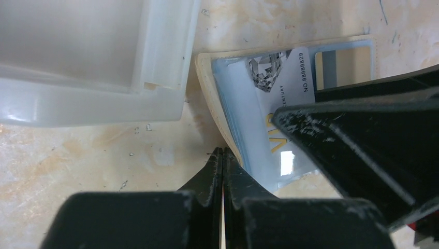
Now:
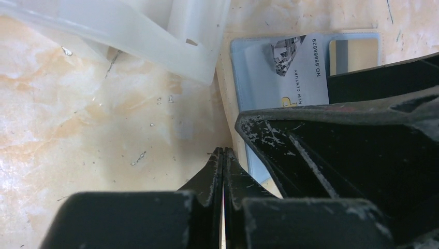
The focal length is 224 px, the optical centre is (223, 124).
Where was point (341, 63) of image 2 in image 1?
[329, 75]
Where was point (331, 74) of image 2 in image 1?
[318, 88]
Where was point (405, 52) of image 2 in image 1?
[402, 53]
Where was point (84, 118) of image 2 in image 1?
[62, 154]
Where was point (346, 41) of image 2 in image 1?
[333, 52]
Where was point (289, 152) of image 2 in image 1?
moved
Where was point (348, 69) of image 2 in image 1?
[337, 82]
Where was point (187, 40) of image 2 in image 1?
[145, 85]
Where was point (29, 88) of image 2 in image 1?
[4, 131]
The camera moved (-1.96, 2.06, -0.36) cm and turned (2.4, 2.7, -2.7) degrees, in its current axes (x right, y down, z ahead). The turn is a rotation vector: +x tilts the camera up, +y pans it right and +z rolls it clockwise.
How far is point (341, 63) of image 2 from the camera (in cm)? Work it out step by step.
Match in image 1: (329, 75)
Lens distortion: small
With the camera's turn undone = (329, 75) rotated by (-2.4, -2.7, 2.7) degrees = (317, 90)
Disparity in y = 90 - 63 = 27 px
Pixels from centre = 90 - 124 = -34 px
Depth = (focal length * move down - pixels from centre * move ahead) / disparity = (224 * 2.06 - (-34) * (-0.36)) / 27 = (461.44 - 12.24) / 27 = 449.2 / 27 = 16.6 cm
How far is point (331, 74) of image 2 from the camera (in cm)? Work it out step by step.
Match in image 1: (318, 88)
Lens distortion: small
With the camera's turn undone = (318, 88) rotated by (-2.4, -2.7, 2.7) degrees = (307, 102)
Disparity in y = 102 - 74 = 28 px
Pixels from centre = 102 - 124 = -22 px
Depth = (focal length * move down - pixels from centre * move ahead) / disparity = (224 * 2.06 - (-22) * (-0.36)) / 28 = (461.44 - 7.92) / 28 = 453.52 / 28 = 16.2 cm
